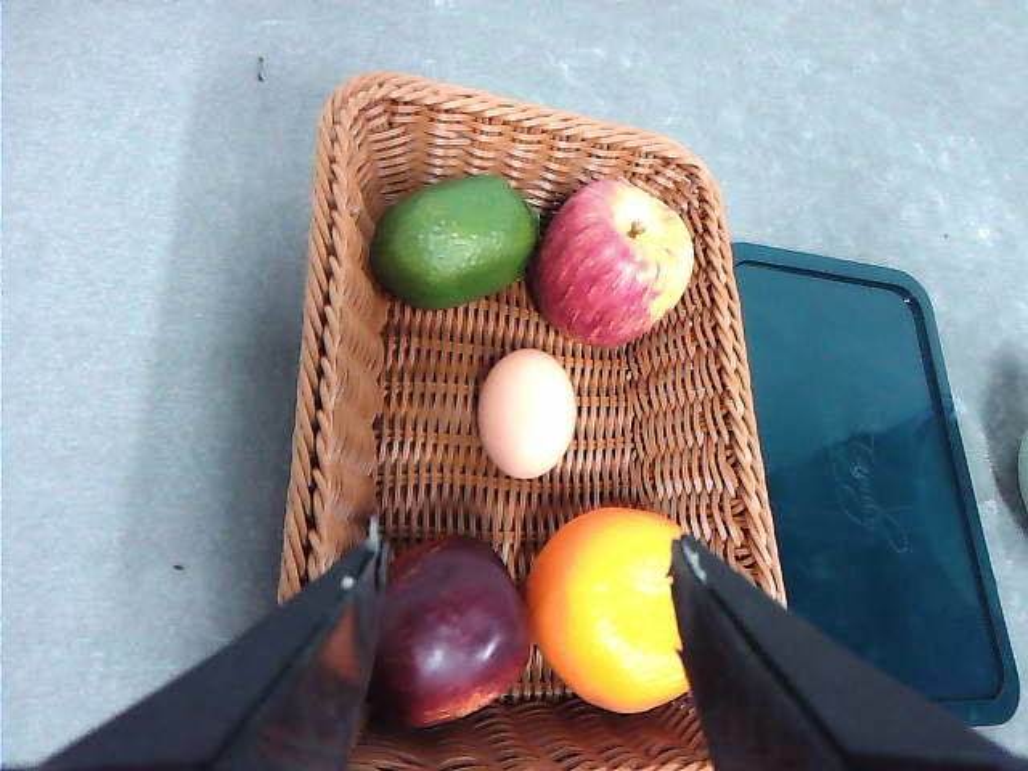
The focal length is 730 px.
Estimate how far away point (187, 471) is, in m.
0.304
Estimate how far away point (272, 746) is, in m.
0.081
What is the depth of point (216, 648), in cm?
28.5
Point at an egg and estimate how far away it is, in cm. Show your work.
Position in the image: (529, 412)
Edge pixels: (527, 349), (527, 479)
Apparent size = 479 - 349 = 130 px
True size ~ 5.8 cm
Distance = focal length * true size / apparent size = 730 * 5.8 / 130 = 32.6 cm
